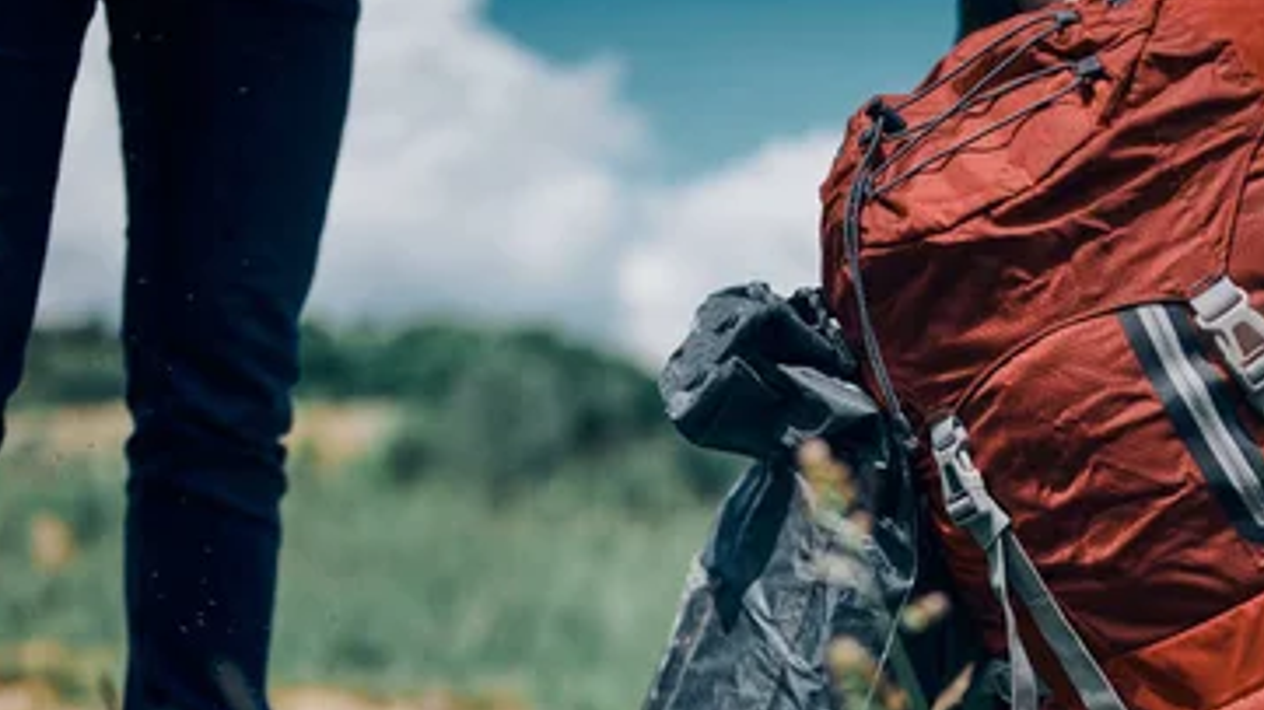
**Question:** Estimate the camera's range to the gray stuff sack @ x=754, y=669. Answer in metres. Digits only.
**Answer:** 1.391

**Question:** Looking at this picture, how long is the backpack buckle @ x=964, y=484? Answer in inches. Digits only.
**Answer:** 3.0

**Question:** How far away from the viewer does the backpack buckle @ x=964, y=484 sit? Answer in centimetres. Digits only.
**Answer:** 133.7

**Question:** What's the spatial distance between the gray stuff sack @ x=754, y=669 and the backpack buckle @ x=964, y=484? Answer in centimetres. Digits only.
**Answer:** 16.9

